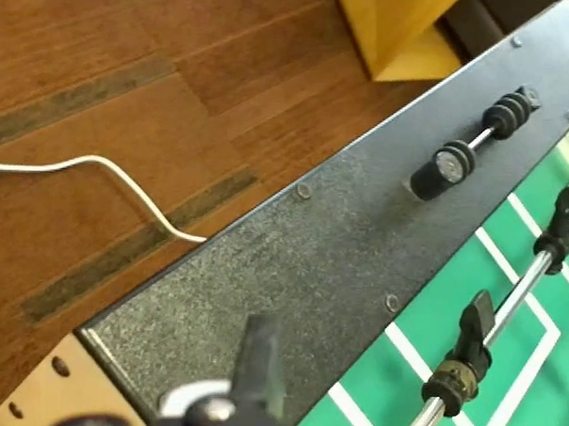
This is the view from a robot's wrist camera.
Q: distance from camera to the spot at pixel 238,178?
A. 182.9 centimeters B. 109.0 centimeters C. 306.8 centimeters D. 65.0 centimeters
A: A.
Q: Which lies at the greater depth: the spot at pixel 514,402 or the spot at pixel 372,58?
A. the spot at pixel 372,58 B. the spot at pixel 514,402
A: A.
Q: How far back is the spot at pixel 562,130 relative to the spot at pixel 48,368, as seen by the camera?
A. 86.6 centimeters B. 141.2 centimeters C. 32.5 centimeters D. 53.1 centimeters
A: C.
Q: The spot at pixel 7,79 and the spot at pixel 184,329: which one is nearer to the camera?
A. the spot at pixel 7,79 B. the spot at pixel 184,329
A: B.
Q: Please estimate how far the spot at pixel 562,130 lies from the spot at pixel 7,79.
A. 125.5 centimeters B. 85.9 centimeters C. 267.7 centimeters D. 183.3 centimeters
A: A.
